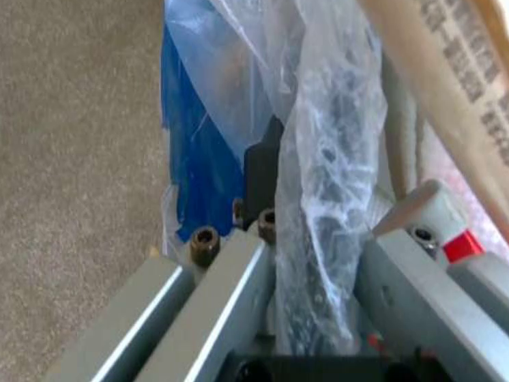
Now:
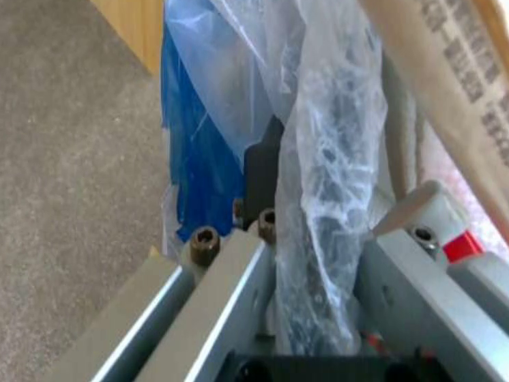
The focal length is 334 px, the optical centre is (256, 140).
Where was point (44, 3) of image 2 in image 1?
[143, 8]
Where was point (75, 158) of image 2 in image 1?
[160, 153]
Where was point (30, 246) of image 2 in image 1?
[117, 226]
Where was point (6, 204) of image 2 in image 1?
[100, 184]
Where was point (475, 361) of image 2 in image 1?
on the gripper
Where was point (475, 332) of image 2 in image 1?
on the gripper
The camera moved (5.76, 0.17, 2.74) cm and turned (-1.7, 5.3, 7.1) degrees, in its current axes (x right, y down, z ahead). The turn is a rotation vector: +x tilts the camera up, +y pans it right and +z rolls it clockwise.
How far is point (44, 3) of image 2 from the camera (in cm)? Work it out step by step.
In image 1: (143, 8)
Lens distortion: small, but non-square pixels can throw off triangulation
Depth ≈ 46.2 cm
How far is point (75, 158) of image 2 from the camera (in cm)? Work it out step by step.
In image 1: (160, 153)
Lens distortion: small
Corrected for the turn = (160, 153) rotated by (1.7, -5.3, -7.1) degrees = (128, 157)
Parallax in x = 128 - 75 = 53 px
Pixels from centre = 128 - 256 = -128 px
Depth = (focal length * move right - pixels from centre * move ahead) / parallax = (334 * 5.76 - (-128) * 2.74) / 53 = (1923.84 - (-350.72)) / 53 = 2274.56 / 53 = 42.9 cm
